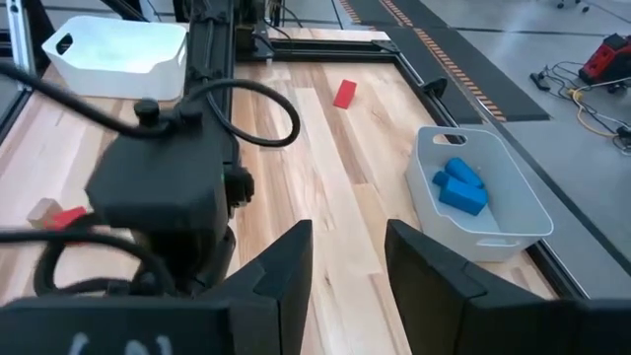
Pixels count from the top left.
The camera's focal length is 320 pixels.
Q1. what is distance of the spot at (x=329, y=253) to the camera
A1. 41.4 centimetres

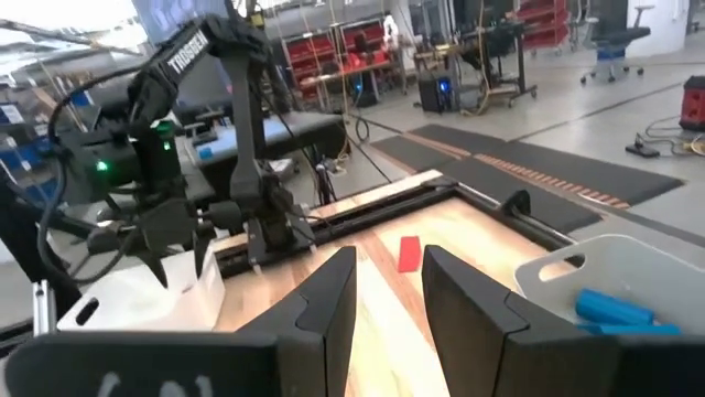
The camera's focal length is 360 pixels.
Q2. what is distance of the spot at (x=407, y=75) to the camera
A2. 523.1 centimetres

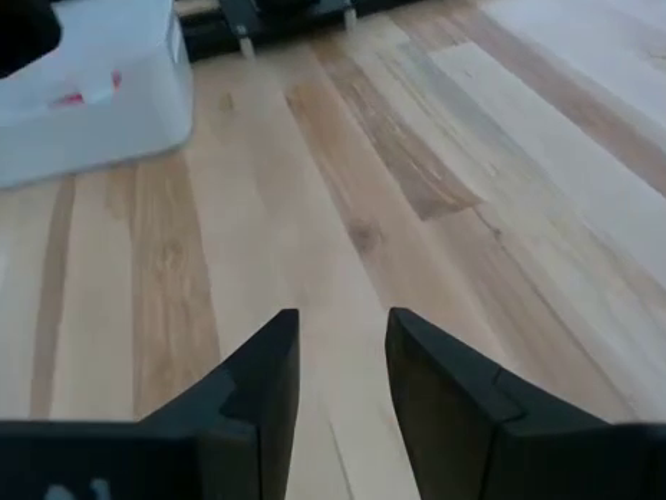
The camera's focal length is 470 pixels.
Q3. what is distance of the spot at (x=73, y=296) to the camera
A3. 27.2 centimetres

